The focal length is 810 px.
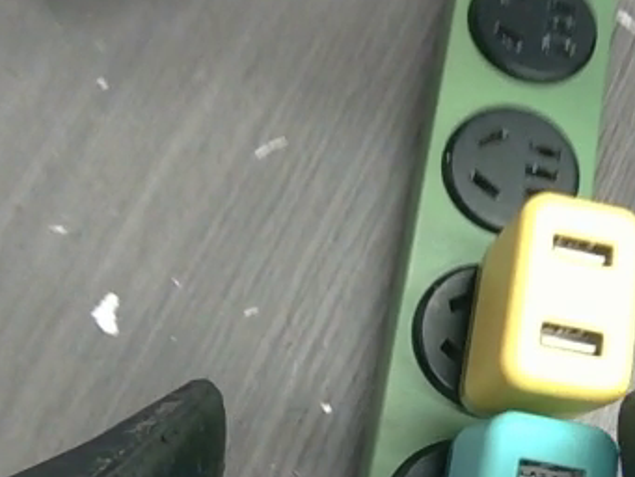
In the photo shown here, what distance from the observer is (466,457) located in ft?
0.502

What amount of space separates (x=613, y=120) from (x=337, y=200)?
0.091 meters

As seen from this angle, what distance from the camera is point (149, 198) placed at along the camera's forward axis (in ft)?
0.760

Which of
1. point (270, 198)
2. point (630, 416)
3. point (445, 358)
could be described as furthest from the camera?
point (270, 198)

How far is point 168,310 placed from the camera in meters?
0.222

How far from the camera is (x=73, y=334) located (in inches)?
8.63

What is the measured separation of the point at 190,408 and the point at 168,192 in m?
0.112

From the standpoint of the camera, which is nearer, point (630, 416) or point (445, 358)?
point (630, 416)

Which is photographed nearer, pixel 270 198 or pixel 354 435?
pixel 354 435

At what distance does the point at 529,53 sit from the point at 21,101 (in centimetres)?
14.1

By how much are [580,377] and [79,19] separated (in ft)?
0.590

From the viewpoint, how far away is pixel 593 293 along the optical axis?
0.148m

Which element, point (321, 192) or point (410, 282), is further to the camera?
point (321, 192)

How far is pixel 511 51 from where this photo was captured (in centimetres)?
21.5

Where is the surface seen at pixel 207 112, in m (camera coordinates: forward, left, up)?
(0.241, 0.030, 0.035)

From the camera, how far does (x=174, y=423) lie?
4.81 inches

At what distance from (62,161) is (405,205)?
0.312 ft

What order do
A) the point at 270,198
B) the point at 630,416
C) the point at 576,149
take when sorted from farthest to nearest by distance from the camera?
the point at 270,198, the point at 576,149, the point at 630,416

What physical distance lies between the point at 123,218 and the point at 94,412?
5.3 centimetres

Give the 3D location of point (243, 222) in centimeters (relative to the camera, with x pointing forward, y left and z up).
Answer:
(23.0, 2.0, 0.4)

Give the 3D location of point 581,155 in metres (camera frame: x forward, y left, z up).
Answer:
(0.209, -0.071, 0.022)

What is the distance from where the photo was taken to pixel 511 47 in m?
0.215

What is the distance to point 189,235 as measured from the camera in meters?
0.229
